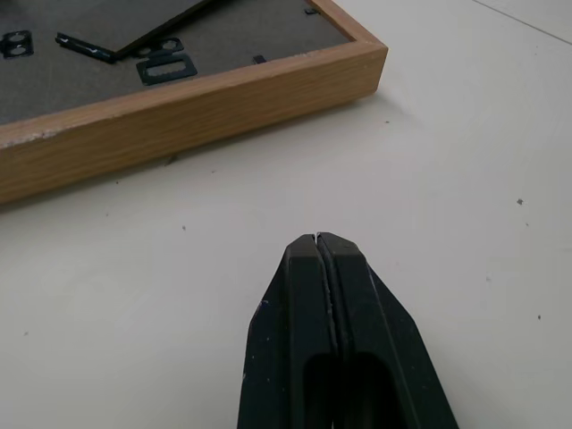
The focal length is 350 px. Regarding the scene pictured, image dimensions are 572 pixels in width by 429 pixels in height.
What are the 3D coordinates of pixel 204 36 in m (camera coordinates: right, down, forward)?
(-0.035, -0.078, 0.153)

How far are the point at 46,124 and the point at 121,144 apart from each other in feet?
0.076

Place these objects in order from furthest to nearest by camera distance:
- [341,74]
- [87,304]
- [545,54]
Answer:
1. [545,54]
2. [341,74]
3. [87,304]

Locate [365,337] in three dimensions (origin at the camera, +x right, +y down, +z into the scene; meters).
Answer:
(0.014, 0.021, 0.059)

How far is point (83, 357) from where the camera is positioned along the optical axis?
0.313 ft

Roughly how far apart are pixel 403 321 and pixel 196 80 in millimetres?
108

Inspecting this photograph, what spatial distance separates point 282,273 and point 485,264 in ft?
0.264

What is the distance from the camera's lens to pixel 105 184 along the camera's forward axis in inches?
5.23

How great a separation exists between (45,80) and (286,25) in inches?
4.05

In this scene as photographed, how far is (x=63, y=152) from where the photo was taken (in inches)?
4.60

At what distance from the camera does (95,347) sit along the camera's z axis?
0.097 meters

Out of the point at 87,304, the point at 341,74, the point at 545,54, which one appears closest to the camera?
the point at 87,304

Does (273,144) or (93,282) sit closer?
(93,282)

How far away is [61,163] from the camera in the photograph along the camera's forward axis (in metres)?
0.119

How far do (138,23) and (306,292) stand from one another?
14.4 cm

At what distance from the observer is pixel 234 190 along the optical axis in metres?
0.134

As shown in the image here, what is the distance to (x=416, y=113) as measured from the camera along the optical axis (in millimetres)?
166

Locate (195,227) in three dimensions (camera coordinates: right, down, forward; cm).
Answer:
(-3.1, 0.5, 12.3)

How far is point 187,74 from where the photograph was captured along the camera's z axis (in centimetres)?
13.6

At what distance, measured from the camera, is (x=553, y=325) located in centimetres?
10.7

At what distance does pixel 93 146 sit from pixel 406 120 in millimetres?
131

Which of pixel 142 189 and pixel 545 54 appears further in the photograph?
pixel 545 54

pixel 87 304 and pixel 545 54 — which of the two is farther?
pixel 545 54
